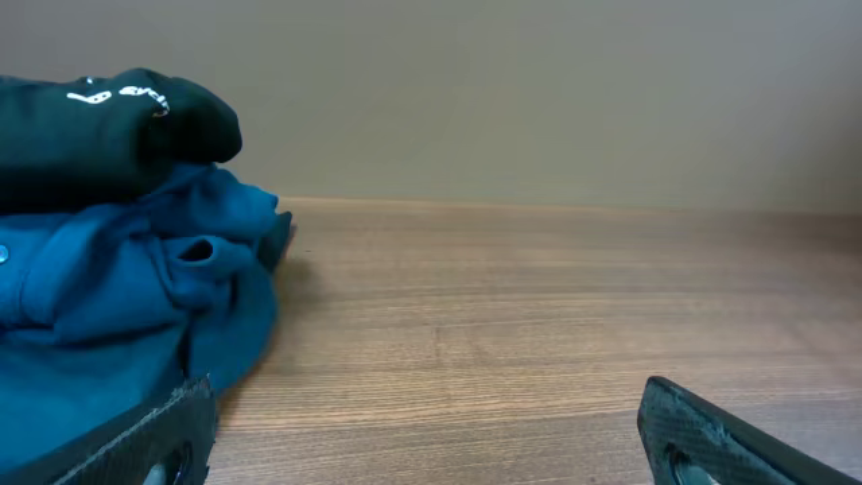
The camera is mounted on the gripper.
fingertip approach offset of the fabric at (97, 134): 168 millimetres.
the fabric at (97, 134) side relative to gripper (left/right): Left.
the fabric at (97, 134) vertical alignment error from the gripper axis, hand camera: Up: 22 millimetres.
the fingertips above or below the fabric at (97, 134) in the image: Below.
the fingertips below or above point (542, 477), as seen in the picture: Above.
